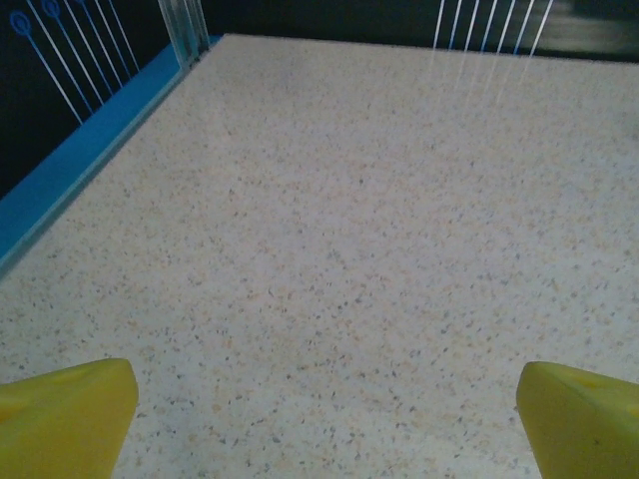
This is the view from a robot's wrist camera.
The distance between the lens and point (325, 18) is 48.7 centimeters.
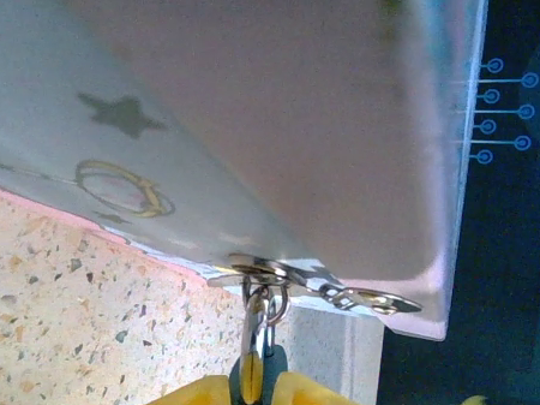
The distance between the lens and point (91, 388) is 10.7 centimeters.
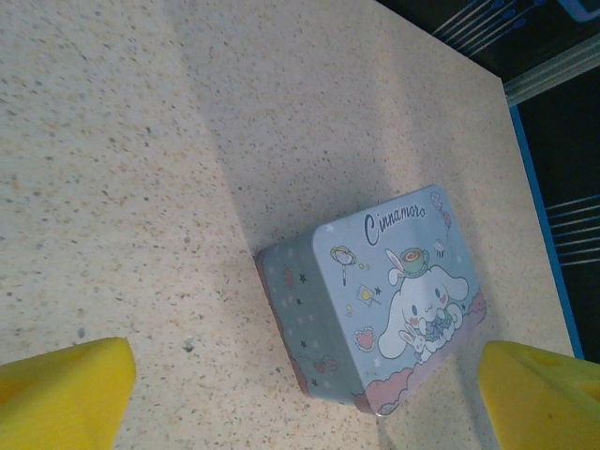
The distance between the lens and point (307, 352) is 26.1 centimeters.
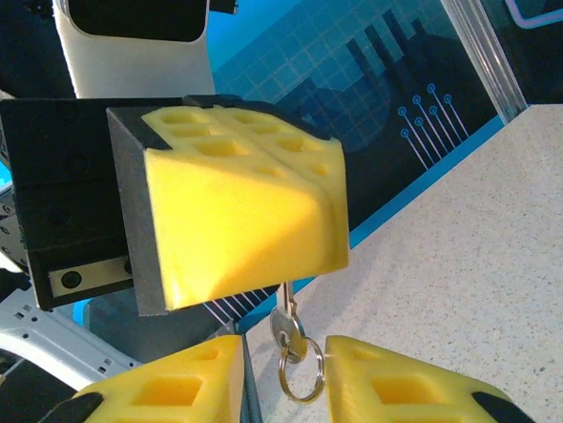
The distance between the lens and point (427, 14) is 71.7 centimeters.
